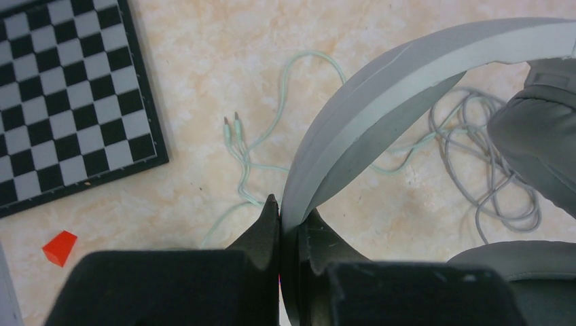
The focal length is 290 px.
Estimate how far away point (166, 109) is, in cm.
44.6
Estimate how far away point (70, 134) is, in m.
0.428
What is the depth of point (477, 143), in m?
0.414
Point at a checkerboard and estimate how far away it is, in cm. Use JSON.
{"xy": [81, 135], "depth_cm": 42.7}
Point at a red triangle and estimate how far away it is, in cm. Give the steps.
Position in the image: (56, 249)
Endpoints: (50, 260), (65, 231)
Span in pixels = sqrt((65 - 50)^2 + (260 - 231)^2) = 33 px
Actual span: about 4.5 cm
Distance = focal length * actual span / span in pixels = 290 * 4.5 / 33 = 39.5 cm
